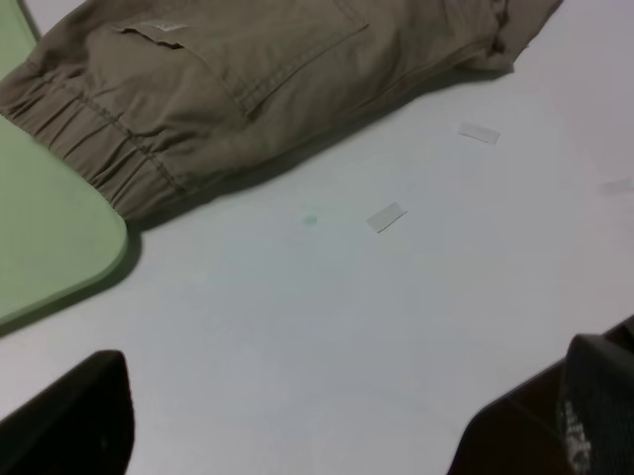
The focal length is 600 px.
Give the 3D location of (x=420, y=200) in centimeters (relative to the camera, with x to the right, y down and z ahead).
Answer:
(7.3, -2.5, 42.6)

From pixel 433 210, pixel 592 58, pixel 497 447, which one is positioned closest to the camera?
pixel 497 447

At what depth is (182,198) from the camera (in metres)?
0.42

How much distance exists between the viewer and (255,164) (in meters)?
0.43

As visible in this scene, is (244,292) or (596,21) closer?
(244,292)

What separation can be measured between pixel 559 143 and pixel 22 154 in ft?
1.28

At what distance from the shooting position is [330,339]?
368mm

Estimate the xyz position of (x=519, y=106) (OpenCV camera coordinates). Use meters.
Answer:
(0.159, -0.102, 0.478)

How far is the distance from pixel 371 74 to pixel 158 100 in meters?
0.15

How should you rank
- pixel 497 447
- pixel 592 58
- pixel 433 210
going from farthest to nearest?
1. pixel 592 58
2. pixel 433 210
3. pixel 497 447

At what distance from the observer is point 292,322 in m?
0.37

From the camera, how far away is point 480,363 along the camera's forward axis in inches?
14.30

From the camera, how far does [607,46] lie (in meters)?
0.52

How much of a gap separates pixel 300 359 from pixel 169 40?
0.24 metres

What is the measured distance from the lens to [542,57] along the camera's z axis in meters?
0.51

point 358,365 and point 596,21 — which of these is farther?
point 596,21

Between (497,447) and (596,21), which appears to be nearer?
(497,447)

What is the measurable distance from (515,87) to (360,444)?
31.2 centimetres

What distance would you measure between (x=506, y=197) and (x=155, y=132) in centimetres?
24.6

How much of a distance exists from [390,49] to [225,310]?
9.03 inches

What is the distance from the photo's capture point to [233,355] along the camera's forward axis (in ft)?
1.19

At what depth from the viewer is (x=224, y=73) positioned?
409mm

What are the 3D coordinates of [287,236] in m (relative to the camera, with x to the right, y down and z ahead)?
(-0.020, 0.001, 0.406)
